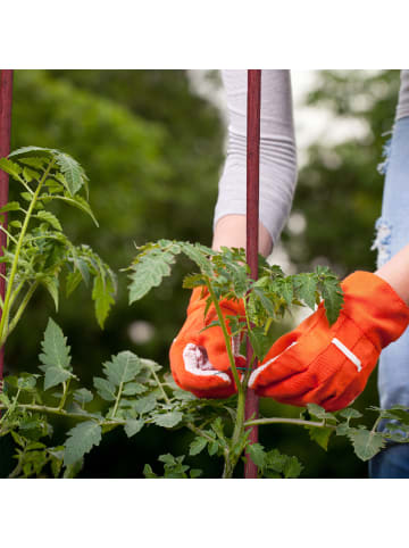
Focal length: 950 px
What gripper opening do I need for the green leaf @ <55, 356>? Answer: 3.5cm
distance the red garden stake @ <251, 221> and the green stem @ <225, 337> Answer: 13.1cm
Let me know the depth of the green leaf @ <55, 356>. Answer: 108.6cm
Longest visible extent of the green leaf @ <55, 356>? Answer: 7.6cm
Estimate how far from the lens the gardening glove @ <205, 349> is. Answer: 115.8cm
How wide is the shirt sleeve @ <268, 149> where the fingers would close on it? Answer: 9.5cm
